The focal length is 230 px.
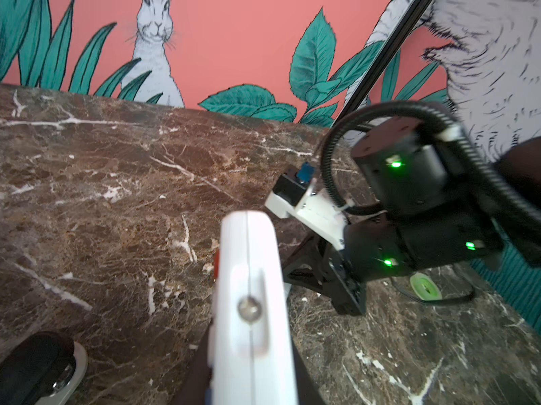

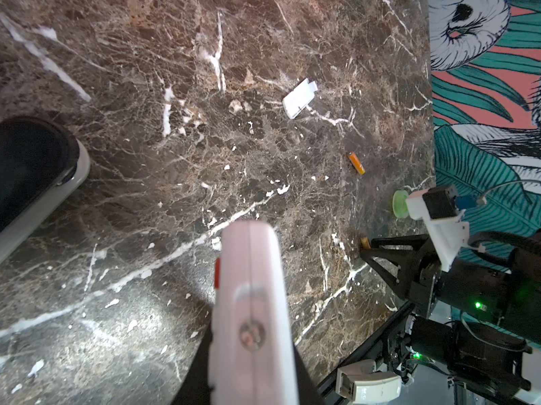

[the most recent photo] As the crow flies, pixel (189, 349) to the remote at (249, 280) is 3 cm.
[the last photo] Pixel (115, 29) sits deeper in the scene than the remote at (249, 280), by 8 cm.
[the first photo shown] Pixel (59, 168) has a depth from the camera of 27 cm.
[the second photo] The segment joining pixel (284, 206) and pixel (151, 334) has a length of 18 cm.
